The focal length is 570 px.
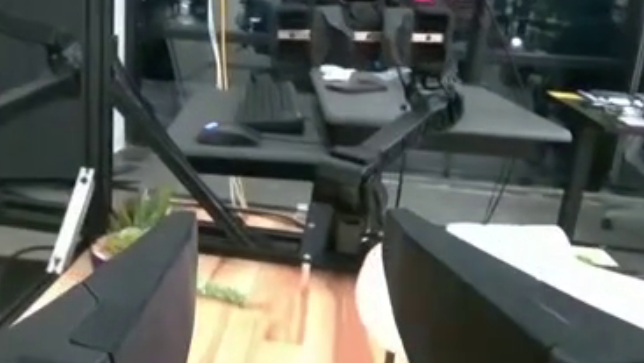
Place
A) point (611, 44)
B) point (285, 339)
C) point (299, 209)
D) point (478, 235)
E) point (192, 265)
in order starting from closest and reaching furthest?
point (192, 265) → point (478, 235) → point (285, 339) → point (299, 209) → point (611, 44)

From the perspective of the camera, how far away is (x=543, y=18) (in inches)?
147.15

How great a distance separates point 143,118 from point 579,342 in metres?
0.754

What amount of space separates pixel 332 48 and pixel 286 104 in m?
0.791

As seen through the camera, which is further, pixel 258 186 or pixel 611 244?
pixel 611 244

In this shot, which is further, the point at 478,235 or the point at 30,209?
the point at 30,209

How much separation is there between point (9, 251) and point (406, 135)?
0.593 m

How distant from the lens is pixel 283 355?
615 millimetres

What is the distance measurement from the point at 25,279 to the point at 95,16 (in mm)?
357

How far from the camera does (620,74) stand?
12.431 feet

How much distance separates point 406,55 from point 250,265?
366 mm

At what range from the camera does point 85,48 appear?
2.377 ft

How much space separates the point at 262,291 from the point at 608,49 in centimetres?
369.6

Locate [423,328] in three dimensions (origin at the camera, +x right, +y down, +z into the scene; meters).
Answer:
(0.015, 0.023, 0.093)

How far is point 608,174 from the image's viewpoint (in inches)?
143.96

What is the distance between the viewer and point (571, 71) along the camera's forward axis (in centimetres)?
380.7

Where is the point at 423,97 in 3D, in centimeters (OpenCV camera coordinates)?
(16.1, -13.7, 94.4)

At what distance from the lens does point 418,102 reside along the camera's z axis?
3.113 feet

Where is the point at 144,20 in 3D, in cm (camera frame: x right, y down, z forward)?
(-127.5, -116.2, 391.6)

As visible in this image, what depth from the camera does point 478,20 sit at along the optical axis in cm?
157.5

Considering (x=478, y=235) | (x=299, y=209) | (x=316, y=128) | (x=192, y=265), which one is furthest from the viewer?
(x=316, y=128)

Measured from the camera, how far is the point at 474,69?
1.634m

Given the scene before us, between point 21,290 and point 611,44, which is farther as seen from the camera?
point 611,44
